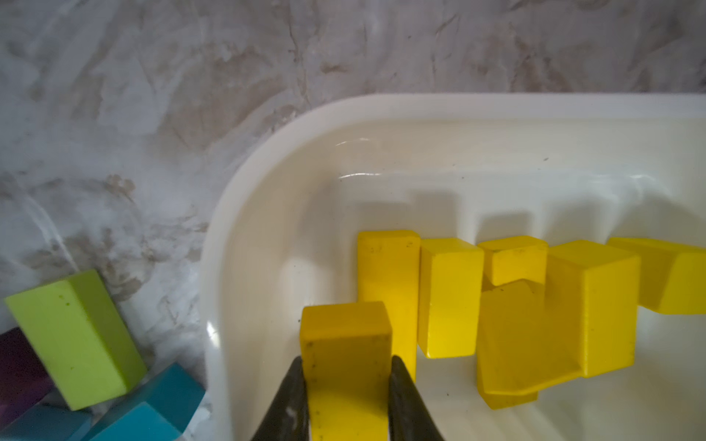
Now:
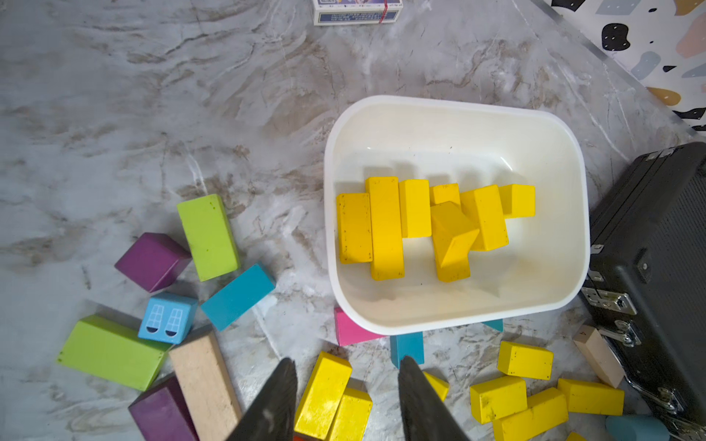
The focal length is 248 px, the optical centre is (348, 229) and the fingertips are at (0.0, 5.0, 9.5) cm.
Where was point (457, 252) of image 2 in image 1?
[518, 392]
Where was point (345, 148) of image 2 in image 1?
[314, 180]
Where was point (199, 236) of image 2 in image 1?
[54, 347]
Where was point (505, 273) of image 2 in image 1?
[601, 391]
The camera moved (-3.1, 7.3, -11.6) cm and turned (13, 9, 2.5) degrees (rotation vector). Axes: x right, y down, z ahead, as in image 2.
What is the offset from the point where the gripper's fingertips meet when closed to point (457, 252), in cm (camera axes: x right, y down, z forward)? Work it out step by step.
Match in image 1: (518, 392)
Lens distortion: small
Without the rotation = (518, 392) rotated by (-13, -9, -2.5) degrees = (500, 456)
Shift in y = 456 - 252 = 204 px
Pixels from centre = 456 - 229 = 227 px
Depth = (focal length · move down - pixels from centre · move ahead) / shift = (248 · 7.3 - 227 · (-11.6)) / 204 = (1810.4 - (-2633.2)) / 204 = 4443.6 / 204 = 21.8 cm
Right of the camera = (x - centre x) · depth / focal length = (457 - 348) · 21.8 / 248 = 9.6 cm
Down from the camera = (y - centre y) · depth / focal length = (252 - 229) · 21.8 / 248 = 2.0 cm
From the fingertips = (right, down, depth) - fingertips = (9.6, 2.0, 21.8) - (0.0, 5.0, 9.5) = (9.6, -3.0, 12.3) cm
Between the fingers? no
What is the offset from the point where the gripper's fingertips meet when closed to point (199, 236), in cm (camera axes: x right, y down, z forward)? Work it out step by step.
Match in image 1: (54, 347)
Lens distortion: small
Without the rotation = (54, 347) rotated by (-13, -9, -2.5) degrees = (-132, 497)
Shift in x = -132 - 199 = -331 px
Pixels from centre = -132 - 348 = -480 px
Depth = (focal length · move right - pixels from centre · move ahead) / shift = (248 · (-3.1) - (-480) · (-11.6)) / (-331) = (-768.8 - 5568) / (-331) = -6336.8 / (-331) = 19.1 cm
Right of the camera = (x - centre x) · depth / focal length = (199 - 348) · 19.1 / 248 = -11.5 cm
Down from the camera = (y - centre y) · depth / focal length = (236 - 229) · 19.1 / 248 = 0.5 cm
From the fingertips = (right, down, depth) - fingertips = (-11.5, 0.5, 19.1) - (0.0, 5.0, 9.5) = (-11.5, -4.5, 9.6) cm
Between the fingers? no
